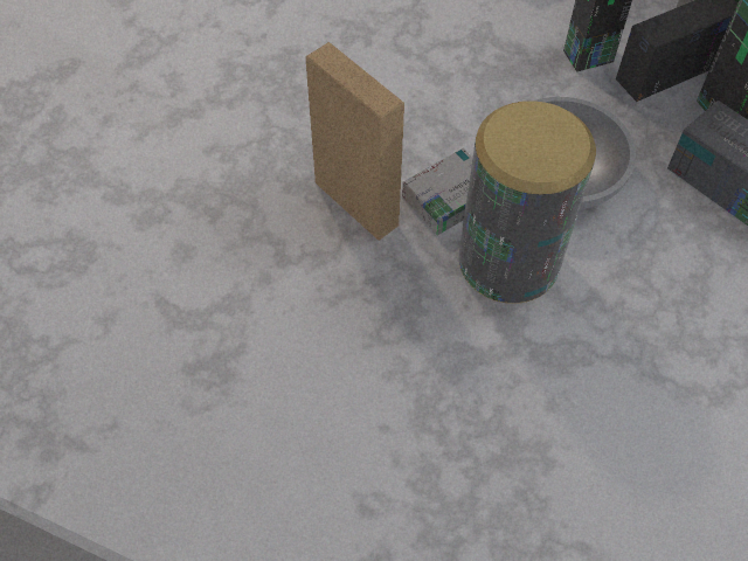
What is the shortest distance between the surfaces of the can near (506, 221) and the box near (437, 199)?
~0.011 meters
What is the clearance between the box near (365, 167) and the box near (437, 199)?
~0.016 meters
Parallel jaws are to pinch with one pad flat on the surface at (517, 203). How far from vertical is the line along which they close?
~90 degrees
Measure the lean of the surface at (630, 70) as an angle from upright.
~0 degrees
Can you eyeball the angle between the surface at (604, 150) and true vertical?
~48 degrees
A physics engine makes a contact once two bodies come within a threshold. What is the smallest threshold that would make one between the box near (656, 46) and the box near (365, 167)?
~0.210 meters
